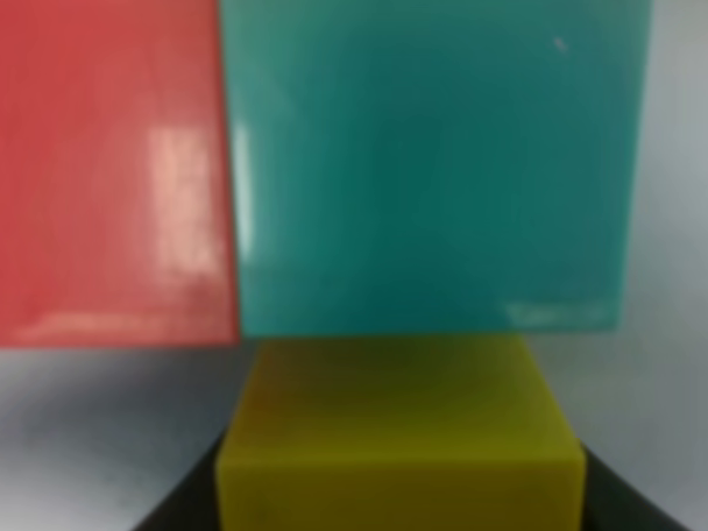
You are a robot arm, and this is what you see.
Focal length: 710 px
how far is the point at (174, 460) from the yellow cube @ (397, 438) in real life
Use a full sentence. A string stretched from the yellow cube @ (397, 438) to the point at (174, 460) would measure 5.0 cm.
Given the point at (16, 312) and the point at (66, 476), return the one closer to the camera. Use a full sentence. Of the point at (66, 476) and the point at (16, 312), the one nearer the lens is the point at (16, 312).
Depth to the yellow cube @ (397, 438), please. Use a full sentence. In this image, the depth of the yellow cube @ (397, 438) is roughly 8.4 cm.
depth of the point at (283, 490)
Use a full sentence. The point at (283, 490) lies at roughly 8.2 cm from the camera.
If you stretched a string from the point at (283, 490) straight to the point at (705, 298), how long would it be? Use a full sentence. Measured in 3D, the distance from the point at (283, 490) to the point at (705, 298) is 7.1 cm.
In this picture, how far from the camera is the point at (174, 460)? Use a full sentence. Along the camera's viewing axis, the point at (174, 460) is 11.7 cm out.
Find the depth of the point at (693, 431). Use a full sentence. Measured from the camera, the point at (693, 431) is 11.6 cm away.
